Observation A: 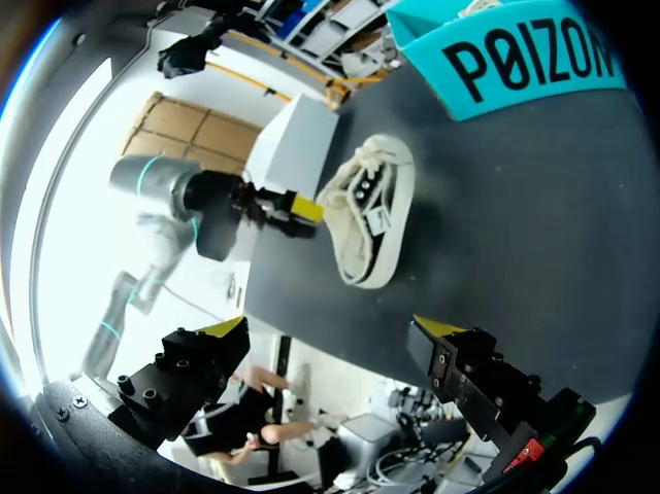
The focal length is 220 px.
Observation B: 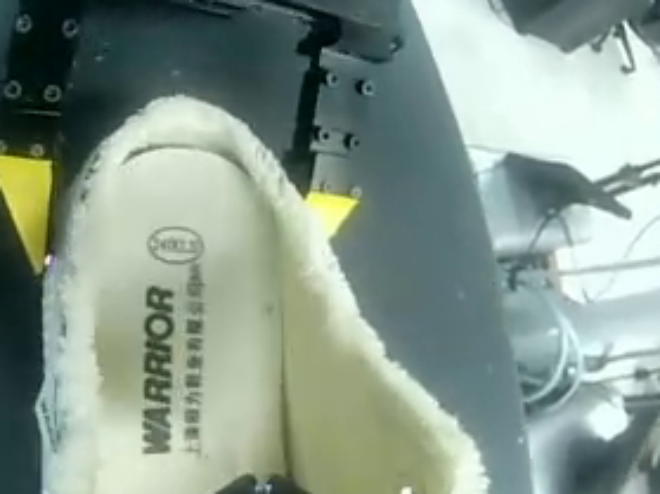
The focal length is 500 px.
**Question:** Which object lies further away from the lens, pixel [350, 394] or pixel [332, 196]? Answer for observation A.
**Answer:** Pixel [350, 394].

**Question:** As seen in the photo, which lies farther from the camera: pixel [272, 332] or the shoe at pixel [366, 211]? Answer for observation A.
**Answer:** Pixel [272, 332].

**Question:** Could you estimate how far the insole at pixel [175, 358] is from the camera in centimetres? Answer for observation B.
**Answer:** ~14.1 cm.

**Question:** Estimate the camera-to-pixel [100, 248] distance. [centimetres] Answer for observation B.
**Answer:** ~13.7 cm.

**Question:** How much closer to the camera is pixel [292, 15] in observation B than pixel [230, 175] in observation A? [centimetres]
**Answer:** 10.5 cm.

